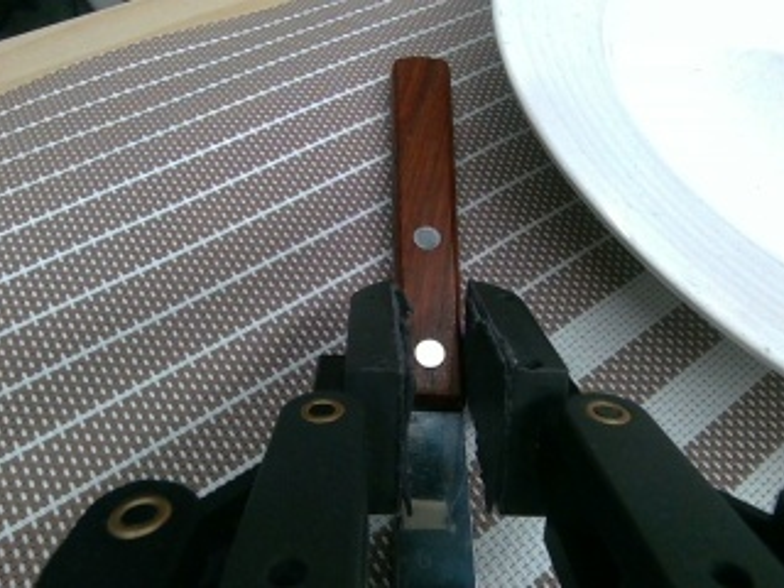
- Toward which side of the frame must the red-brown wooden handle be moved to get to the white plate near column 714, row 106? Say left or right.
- Right.
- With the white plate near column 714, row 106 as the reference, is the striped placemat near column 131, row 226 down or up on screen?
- Down.
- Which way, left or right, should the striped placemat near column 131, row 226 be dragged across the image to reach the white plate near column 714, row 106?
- Right.
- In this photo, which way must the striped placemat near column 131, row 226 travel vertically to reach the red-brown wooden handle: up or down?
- Up.
